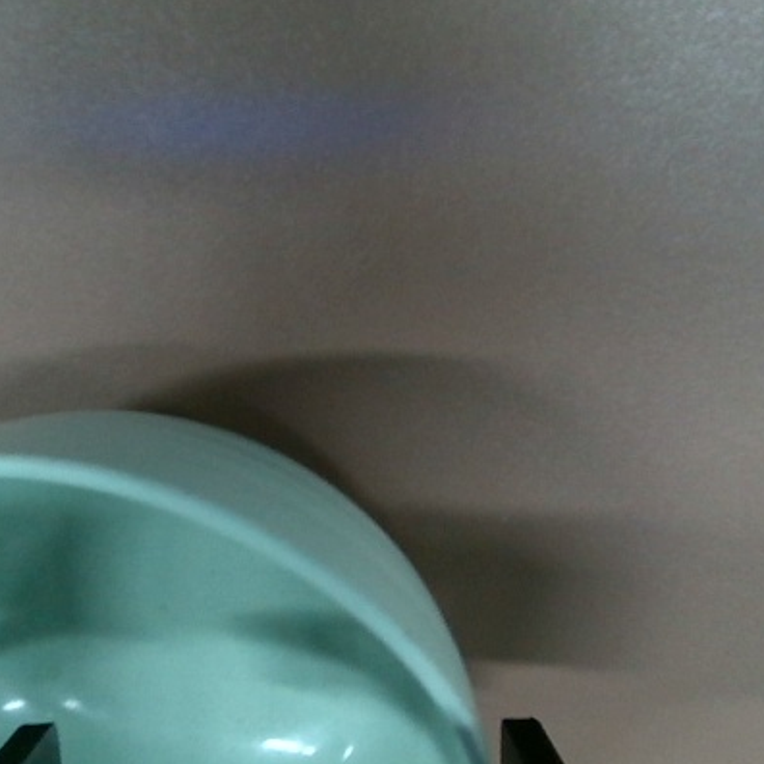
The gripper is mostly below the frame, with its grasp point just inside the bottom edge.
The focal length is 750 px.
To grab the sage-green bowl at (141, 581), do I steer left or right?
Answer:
left
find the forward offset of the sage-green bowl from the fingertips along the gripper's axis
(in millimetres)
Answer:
roughly 11 millimeters
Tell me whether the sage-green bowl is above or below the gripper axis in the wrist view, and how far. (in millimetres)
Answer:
31 millimeters up
